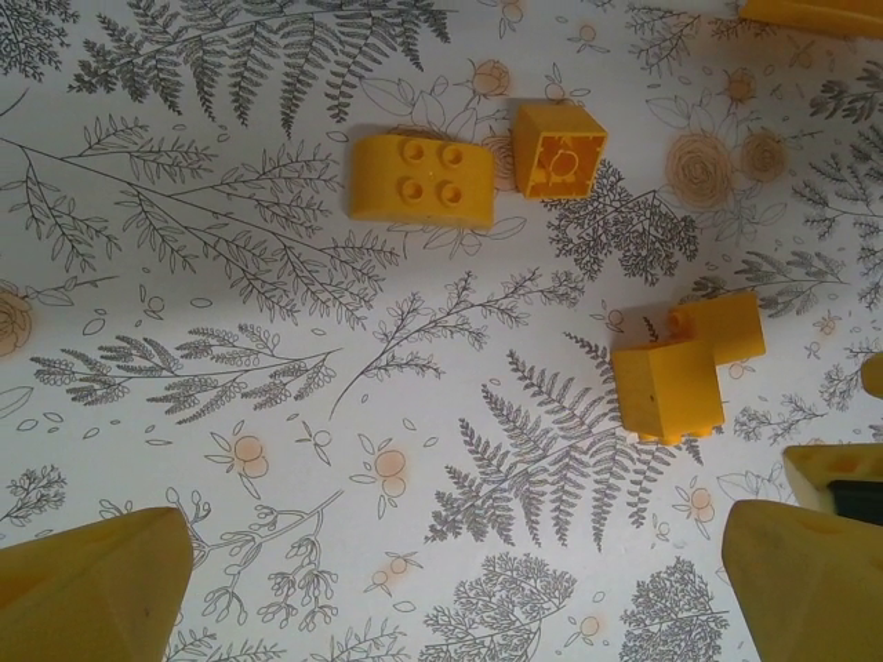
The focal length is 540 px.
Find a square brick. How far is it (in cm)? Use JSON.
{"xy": [559, 146], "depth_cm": 23.1}
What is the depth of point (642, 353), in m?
0.230
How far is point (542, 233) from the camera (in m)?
0.251
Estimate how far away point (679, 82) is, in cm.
27.4
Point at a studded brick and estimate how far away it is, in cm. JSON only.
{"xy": [420, 175], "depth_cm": 21.8}
